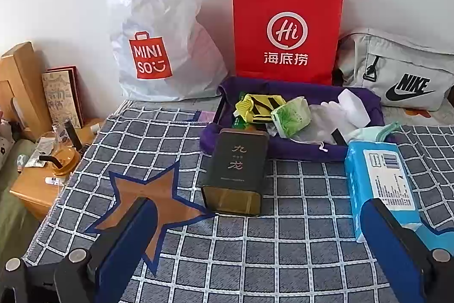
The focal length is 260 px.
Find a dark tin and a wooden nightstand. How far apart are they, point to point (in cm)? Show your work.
Dark tin: pixel (236, 171), depth ≈ 34.9 cm
Wooden nightstand: pixel (46, 173), depth ≈ 58.5 cm
Gap in the image plane ≈ 61.1 cm
Depth gap = 58.5 - 34.9 = 23.6 cm
Total distance = sqrt(gap in the image plane^2 + depth gap^2) = sqrt(61.1^2 + 23.6^2) = 65.5 cm
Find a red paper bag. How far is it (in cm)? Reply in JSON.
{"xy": [287, 28], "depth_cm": 52.0}
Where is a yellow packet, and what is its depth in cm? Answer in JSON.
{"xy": [257, 107], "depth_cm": 50.5}
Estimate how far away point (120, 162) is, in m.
0.427
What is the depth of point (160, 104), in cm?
56.4
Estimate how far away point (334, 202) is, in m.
0.383
